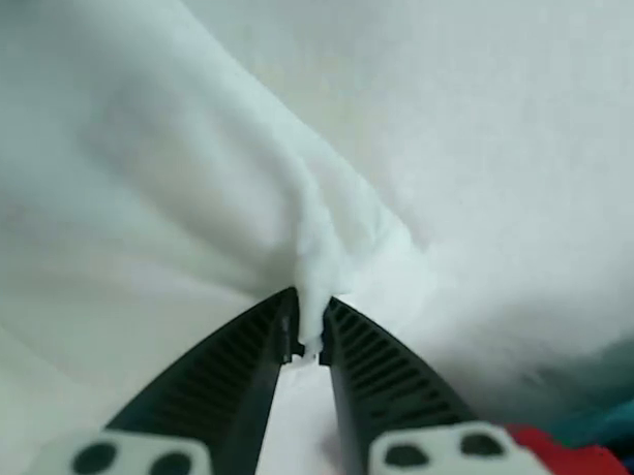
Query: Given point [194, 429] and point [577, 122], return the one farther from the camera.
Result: point [577, 122]
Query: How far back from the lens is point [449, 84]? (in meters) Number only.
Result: 0.119
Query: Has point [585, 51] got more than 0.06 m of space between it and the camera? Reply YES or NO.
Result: YES
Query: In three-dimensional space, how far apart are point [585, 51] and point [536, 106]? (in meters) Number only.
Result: 0.016
